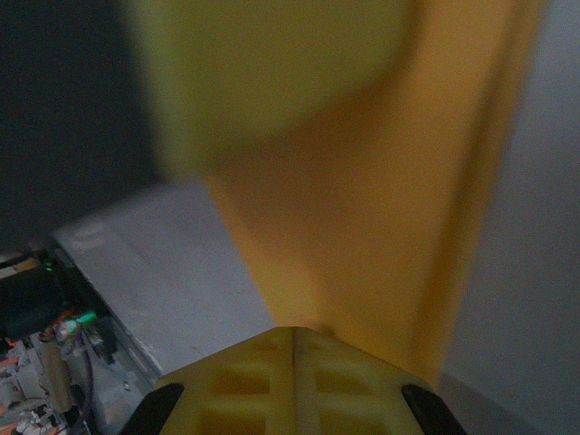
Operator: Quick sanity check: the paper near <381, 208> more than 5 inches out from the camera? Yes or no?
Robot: no
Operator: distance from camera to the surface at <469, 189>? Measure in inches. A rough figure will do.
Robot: 2 inches
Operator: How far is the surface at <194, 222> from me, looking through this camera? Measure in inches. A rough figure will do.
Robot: 5 inches
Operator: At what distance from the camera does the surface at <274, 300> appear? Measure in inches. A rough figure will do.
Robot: 4 inches
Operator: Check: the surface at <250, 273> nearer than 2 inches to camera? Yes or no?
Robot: no
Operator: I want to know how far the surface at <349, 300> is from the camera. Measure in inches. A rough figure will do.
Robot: 3 inches
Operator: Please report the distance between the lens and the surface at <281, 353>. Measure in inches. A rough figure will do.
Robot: 3 inches
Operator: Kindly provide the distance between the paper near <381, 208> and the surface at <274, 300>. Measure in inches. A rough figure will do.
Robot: 2 inches
